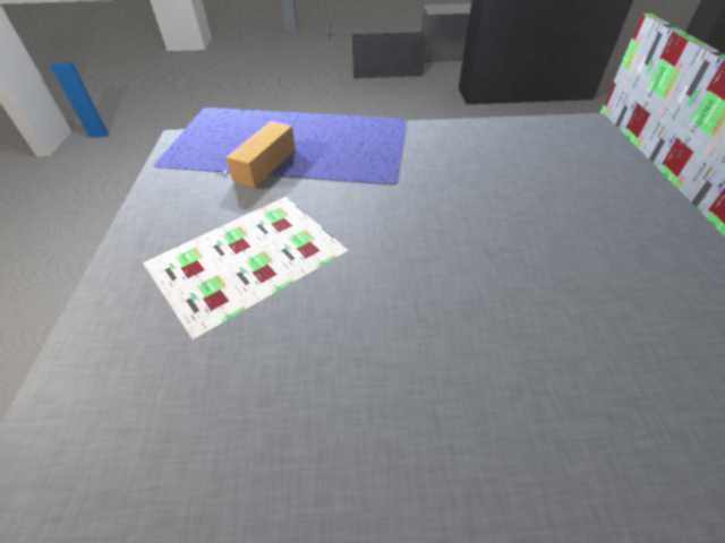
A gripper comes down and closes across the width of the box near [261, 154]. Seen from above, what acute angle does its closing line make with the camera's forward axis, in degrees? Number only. 66
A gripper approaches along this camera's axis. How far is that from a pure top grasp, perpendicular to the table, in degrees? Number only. 43
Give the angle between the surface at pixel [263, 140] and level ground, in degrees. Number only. 1
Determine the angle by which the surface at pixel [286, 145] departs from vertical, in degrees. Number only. 0
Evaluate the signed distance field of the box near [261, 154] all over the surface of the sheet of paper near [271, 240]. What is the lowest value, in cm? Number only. 7
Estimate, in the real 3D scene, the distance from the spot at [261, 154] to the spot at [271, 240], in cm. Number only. 21
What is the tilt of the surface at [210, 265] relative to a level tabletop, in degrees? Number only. 0
